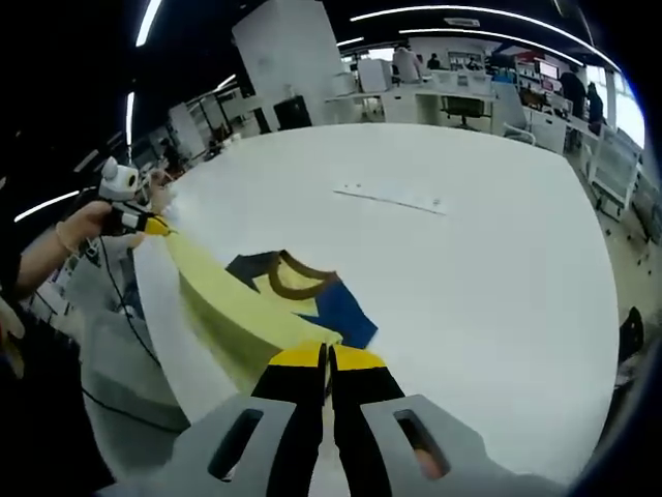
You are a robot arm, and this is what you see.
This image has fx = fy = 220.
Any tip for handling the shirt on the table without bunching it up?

Pinch it by the edge and keep the fabric lightly taut as you move it.

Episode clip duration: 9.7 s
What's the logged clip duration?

9.7 s

distance from camera to the point at (391, 196)?

approx. 46.8 centimetres

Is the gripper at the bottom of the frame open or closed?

It looks closed, with the yellow tips together.

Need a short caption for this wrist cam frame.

Handling a shirt on a white table

